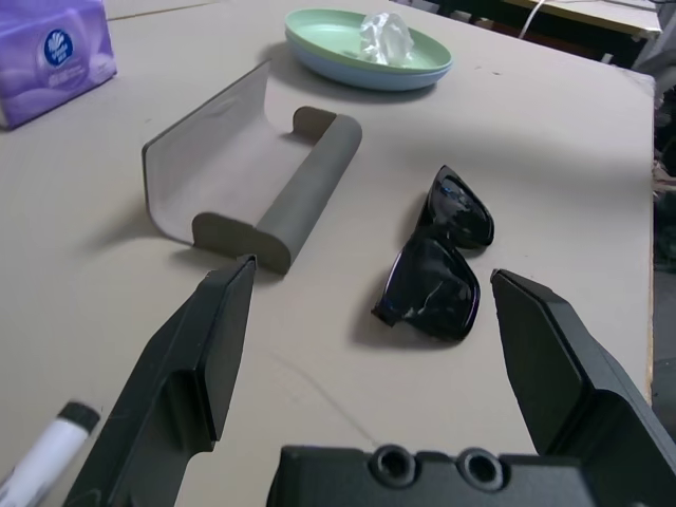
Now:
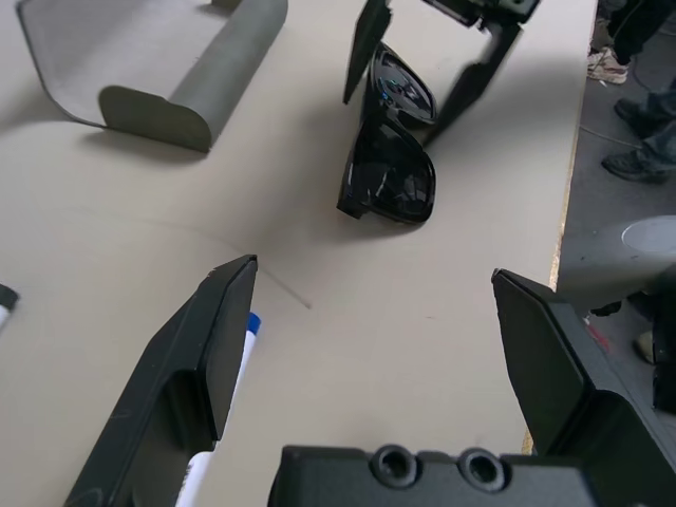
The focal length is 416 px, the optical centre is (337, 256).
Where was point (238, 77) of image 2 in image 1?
[317, 204]
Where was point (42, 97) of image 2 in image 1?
[143, 215]
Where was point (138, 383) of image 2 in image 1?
on the gripper
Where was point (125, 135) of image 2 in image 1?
[209, 253]
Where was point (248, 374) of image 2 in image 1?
out of view
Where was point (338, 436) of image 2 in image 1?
out of view
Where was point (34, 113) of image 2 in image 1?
[133, 229]
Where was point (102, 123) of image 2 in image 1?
[191, 241]
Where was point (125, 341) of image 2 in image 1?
[193, 475]
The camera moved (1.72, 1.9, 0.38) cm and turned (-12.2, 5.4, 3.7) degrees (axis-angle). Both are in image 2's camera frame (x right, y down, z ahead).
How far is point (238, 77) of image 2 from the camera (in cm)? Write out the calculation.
Match in image 1: (317, 204)
Lens distortion: small
Without the rotation = (317, 204) rotated by (12.2, -5.4, -3.7) degrees = (269, 112)
Disparity in y = 112 - 77 = 35 px
Pixels from centre = 112 - 256 = -144 px
Depth = (focal length * move down - pixels from centre * move ahead) / disparity = (416 * 1.9 - (-144) * 0.38) / 35 = (790.4 - (-54.72)) / 35 = 845.12 / 35 = 24.1 cm
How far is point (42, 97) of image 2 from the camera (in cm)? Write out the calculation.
Match in image 1: (143, 215)
Lens distortion: small
Without the rotation = (143, 215) rotated by (12.2, -5.4, -3.7) degrees = (77, 133)
Disparity in y = 133 - 97 = 36 px
Pixels from centre = 133 - 256 = -123 px
Depth = (focal length * move down - pixels from centre * move ahead) / disparity = (416 * 1.9 - (-123) * 0.38) / 36 = (790.4 - (-46.74)) / 36 = 837.14 / 36 = 23.3 cm
